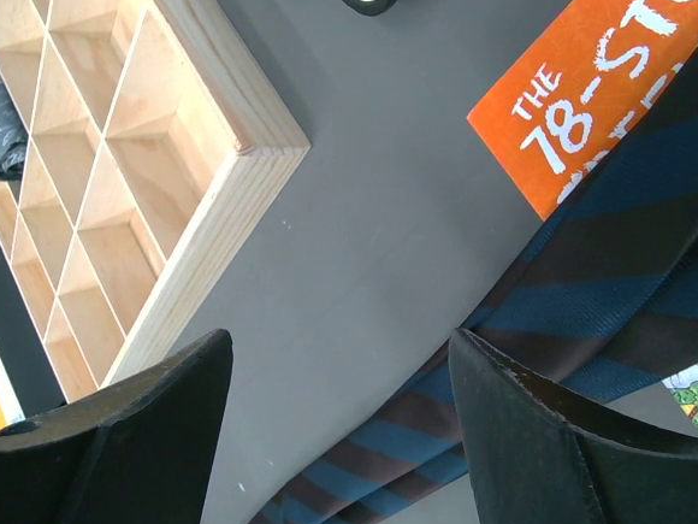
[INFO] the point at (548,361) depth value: 6.7 inches
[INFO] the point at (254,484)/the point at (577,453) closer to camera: The point at (577,453)
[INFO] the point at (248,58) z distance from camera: 11.0 inches
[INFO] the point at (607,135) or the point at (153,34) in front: The point at (607,135)
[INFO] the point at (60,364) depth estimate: 20.7 inches
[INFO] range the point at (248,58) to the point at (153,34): 2.3 inches
